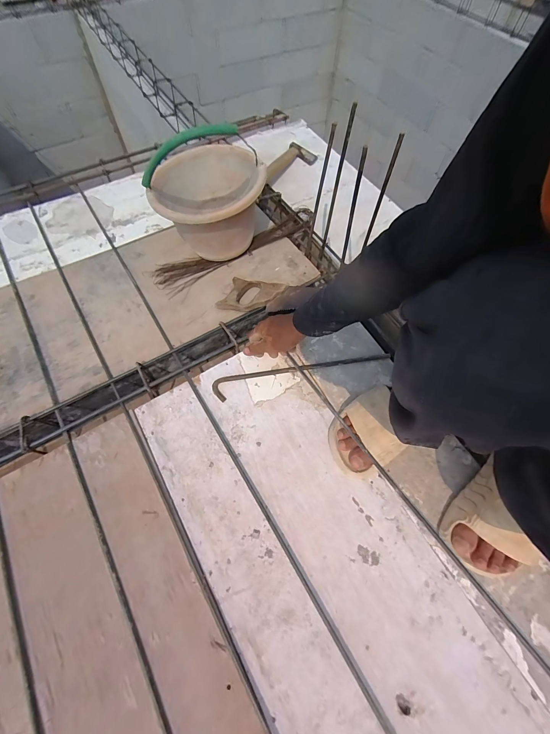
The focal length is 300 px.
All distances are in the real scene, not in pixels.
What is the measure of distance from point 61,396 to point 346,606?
0.626 metres

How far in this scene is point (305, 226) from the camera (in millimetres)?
803

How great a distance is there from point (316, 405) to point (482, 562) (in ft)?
1.194

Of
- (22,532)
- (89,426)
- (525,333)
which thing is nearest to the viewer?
(525,333)

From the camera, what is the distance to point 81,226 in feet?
2.688

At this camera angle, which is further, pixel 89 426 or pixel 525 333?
pixel 89 426

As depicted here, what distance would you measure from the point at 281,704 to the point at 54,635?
328 millimetres

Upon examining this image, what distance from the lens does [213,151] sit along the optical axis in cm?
70.1

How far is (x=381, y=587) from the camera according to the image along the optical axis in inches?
18.80

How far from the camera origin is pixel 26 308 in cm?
67.4

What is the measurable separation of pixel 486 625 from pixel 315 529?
287 mm

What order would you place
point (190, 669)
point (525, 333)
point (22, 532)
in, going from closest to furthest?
point (525, 333) < point (190, 669) < point (22, 532)

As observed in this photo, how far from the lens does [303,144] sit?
1.024 metres

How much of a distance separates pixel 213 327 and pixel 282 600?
20.21 inches

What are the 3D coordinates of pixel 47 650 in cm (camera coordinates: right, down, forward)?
(-31.2, 38.9, 41.4)

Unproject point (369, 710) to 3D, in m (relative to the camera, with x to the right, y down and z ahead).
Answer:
(0.129, 0.469, 0.412)

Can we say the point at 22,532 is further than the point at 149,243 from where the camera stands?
No

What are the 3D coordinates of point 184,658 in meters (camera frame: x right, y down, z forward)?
(-0.126, 0.406, 0.419)

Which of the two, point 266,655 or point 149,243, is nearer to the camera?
point 266,655

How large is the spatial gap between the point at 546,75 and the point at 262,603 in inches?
24.61

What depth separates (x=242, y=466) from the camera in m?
0.549

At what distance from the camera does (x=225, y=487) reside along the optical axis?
532 millimetres

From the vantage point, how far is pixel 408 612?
0.465 m
